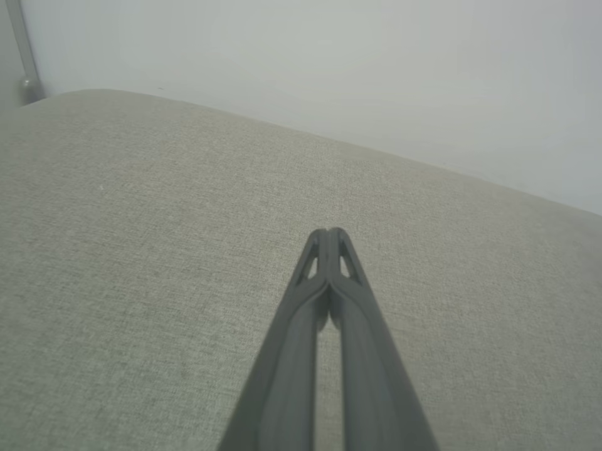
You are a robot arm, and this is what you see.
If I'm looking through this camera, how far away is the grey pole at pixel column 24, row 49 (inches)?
Roughly 26.8 inches from the viewpoint.

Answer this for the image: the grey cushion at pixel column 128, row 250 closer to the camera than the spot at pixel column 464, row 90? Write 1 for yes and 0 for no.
1

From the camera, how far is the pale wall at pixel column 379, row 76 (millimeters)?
593 millimeters, roughly.

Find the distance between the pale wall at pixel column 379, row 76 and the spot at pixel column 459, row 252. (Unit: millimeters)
The distance is about 446 millimeters.

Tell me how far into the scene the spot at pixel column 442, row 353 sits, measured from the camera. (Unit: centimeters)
Close to 21.1 centimeters.

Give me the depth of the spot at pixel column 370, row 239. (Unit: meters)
About 0.284 meters from the camera.

